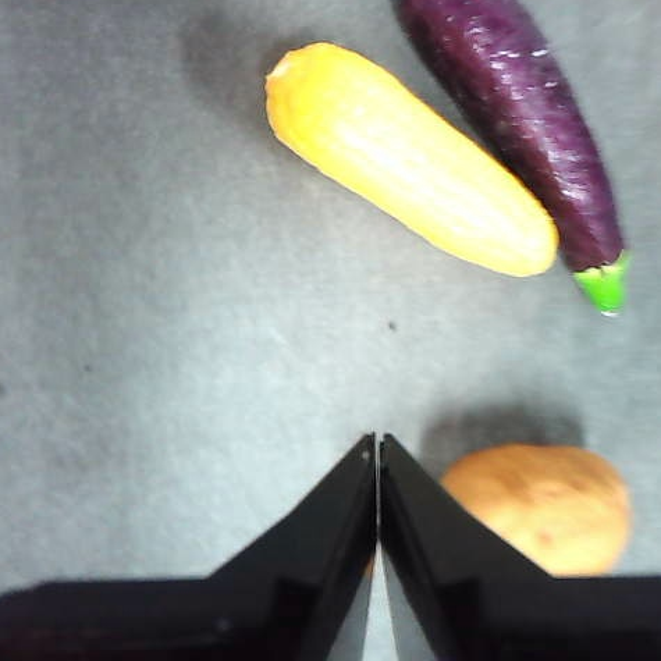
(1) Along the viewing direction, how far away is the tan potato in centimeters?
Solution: Approx. 25.1 cm
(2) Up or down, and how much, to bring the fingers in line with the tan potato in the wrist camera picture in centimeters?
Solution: Down by 8.0 cm
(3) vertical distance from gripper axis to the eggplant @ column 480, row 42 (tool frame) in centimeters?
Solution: Up by 8.9 cm
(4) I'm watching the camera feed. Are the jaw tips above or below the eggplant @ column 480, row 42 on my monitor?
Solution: Below
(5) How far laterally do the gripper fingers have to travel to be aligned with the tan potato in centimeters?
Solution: Right by 7.0 cm
